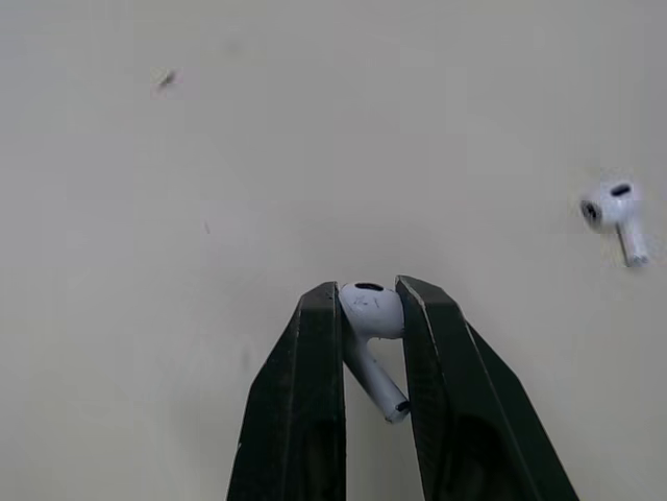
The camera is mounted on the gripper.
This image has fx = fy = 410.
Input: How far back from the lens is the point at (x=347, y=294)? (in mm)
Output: 90 mm
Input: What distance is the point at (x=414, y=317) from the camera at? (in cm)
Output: 8.1 cm
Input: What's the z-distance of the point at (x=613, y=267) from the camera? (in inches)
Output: 5.4 in
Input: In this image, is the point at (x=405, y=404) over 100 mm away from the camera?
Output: nope
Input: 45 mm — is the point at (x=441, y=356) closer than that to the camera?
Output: nope
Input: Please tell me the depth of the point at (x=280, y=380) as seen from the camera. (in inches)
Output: 2.7 in
